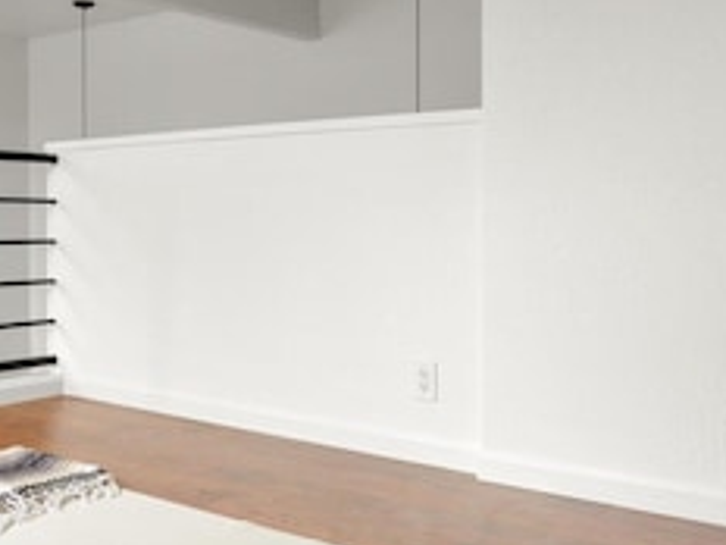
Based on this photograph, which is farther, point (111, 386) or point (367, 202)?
point (111, 386)

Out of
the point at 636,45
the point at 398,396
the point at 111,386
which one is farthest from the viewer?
the point at 111,386

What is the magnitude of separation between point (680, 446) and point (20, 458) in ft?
6.01

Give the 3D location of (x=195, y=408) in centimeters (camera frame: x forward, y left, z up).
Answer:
(364, 63, -50)

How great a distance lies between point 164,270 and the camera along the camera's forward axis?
12.3ft

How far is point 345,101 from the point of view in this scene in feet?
16.9

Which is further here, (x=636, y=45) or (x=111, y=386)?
(x=111, y=386)

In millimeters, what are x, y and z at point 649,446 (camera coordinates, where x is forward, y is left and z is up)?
(2639, -718, -439)

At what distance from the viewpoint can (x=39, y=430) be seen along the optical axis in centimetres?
338

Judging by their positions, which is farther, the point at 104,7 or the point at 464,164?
the point at 104,7

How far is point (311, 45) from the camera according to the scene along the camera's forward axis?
524 centimetres

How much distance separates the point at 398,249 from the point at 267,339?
63cm

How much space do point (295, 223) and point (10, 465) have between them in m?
1.23

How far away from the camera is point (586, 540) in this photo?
240 centimetres

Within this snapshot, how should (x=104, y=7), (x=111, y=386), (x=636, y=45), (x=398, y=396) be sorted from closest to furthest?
(x=636, y=45), (x=398, y=396), (x=111, y=386), (x=104, y=7)

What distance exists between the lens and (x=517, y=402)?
284 cm

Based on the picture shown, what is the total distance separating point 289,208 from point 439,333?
0.71 metres

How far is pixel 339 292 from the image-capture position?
10.8ft

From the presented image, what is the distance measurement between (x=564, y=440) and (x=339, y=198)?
106cm

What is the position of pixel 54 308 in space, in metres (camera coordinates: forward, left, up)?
(4.17, 1.35, -0.16)

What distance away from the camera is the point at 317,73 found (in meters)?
5.23

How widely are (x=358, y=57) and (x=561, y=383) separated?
2.77 m

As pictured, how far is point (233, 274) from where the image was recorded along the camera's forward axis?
3.55 metres
